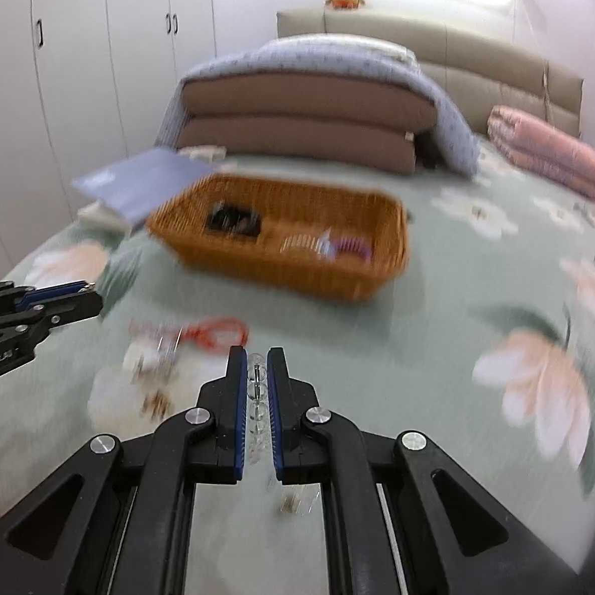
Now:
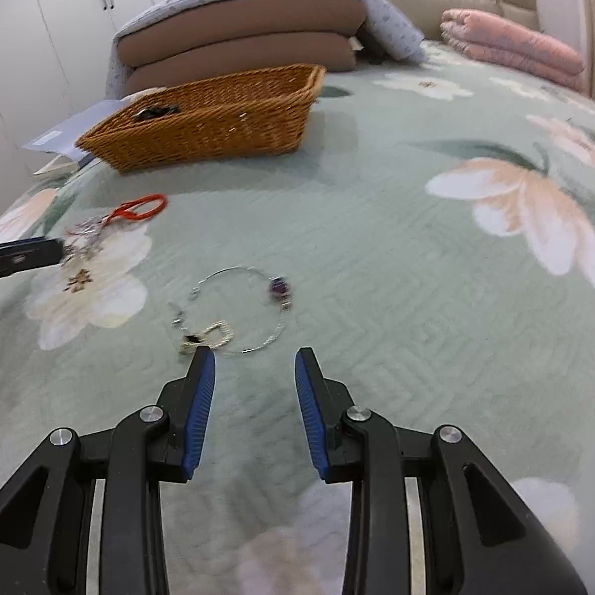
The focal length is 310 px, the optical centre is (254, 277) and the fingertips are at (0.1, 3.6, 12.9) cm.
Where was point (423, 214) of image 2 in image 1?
[468, 401]
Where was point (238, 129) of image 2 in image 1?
[328, 279]
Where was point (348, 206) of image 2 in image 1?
[413, 387]
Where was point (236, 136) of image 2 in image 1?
[322, 283]
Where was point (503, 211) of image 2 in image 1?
[525, 396]
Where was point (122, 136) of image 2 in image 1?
[205, 247]
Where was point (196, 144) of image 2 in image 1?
[278, 274]
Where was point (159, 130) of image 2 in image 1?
[245, 255]
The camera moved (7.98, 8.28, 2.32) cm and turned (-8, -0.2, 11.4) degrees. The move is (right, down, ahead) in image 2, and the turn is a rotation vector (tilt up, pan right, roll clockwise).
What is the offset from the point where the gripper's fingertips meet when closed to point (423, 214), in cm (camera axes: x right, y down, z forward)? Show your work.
In image 1: (468, 401)
Lens distortion: too large to triangulate
Depth by eye: about 18.8 cm
Right of the camera: about 11.7 cm
Down from the camera: about -4.3 cm
From the fingertips = (right, down, depth) - fingertips = (11.7, -4.3, 18.8) - (0.1, 3.6, 12.9) = (11.6, -7.9, 5.9) cm
Is that point where the fingertips would close? no
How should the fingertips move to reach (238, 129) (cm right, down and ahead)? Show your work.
In image 1: (328, 279)
Lens distortion: too large to triangulate
Depth by eye: about 25.8 cm
Right of the camera: about -1.5 cm
Down from the camera: about -13.4 cm
From the fingertips = (right, down, depth) - fingertips = (-1.5, -13.4, 25.8) - (0.1, 3.6, 12.9) = (-1.6, -17.0, 12.9) cm
Is that point where the fingertips would close? no
